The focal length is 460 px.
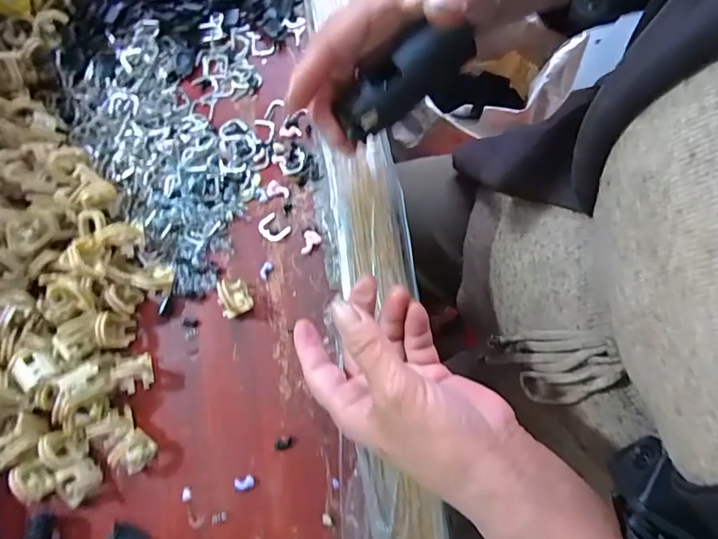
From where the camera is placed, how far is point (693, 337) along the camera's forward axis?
0.475 ft

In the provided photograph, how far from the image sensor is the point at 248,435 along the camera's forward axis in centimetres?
29.4

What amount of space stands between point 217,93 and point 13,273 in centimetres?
18.9

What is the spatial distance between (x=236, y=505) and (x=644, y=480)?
225 millimetres

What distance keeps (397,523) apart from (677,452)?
157 millimetres

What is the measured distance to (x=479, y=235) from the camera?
380mm

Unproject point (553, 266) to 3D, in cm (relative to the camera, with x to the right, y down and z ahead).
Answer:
(11.9, -0.2, 27.4)

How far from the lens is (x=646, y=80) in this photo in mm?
159

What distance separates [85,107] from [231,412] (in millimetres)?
249

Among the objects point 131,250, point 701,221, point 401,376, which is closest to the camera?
point 701,221

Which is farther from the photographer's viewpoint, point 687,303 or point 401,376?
point 401,376

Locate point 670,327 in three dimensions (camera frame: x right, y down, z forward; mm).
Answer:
(109, 20, 155)

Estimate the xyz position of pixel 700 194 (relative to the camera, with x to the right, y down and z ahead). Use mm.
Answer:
(110, -24, 142)

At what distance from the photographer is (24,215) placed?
0.312 m

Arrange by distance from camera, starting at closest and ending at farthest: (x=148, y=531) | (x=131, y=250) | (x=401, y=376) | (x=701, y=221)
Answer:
1. (x=701, y=221)
2. (x=401, y=376)
3. (x=148, y=531)
4. (x=131, y=250)

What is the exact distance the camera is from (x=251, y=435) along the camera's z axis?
0.293 meters

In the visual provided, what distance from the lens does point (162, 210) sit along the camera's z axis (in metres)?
0.322

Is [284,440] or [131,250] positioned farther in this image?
[131,250]

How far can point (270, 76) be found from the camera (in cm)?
35.9

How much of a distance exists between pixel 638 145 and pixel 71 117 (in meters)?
0.373

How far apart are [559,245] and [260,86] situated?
0.819 feet

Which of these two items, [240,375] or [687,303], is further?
[240,375]

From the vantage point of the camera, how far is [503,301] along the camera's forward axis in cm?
31.7
